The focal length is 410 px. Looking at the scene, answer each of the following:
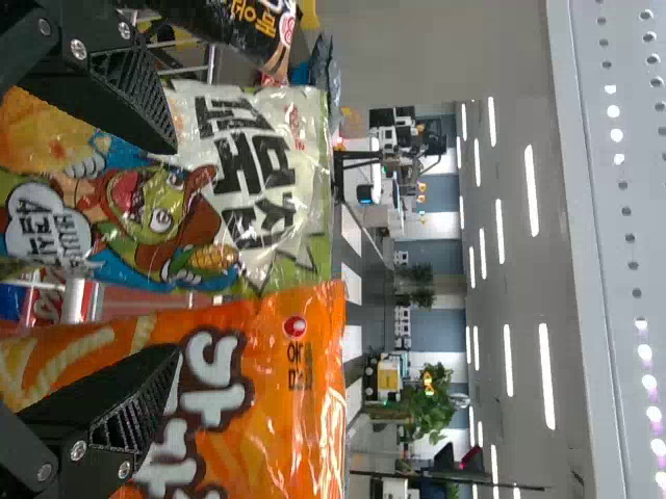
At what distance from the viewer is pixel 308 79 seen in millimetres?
1335

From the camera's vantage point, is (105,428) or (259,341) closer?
(105,428)

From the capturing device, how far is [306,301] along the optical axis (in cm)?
23.7

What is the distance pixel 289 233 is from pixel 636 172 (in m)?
0.213

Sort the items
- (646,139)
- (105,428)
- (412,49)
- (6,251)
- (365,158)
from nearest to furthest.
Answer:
(105,428), (6,251), (646,139), (412,49), (365,158)

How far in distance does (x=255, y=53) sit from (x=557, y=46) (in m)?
0.208

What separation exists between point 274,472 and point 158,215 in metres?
0.148

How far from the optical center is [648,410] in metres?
0.217

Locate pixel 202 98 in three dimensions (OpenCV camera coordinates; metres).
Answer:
(-0.085, -0.094, 0.258)

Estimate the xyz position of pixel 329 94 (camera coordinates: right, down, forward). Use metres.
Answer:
(-0.029, -0.535, 1.427)

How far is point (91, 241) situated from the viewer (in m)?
0.213

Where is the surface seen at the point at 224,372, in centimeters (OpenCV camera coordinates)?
(-5.7, 6.3, 20.6)

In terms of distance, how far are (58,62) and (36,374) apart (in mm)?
169

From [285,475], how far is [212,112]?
211 millimetres

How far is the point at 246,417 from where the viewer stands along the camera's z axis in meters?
0.200

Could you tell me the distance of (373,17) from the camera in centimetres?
165.0

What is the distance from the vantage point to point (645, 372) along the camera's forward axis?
0.724ft

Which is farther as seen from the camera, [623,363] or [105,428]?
[623,363]

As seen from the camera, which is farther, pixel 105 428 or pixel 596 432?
pixel 596 432

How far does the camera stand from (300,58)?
4.808ft

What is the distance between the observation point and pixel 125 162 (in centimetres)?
22.1

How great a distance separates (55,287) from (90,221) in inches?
4.61

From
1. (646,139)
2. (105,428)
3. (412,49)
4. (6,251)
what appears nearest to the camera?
(105,428)
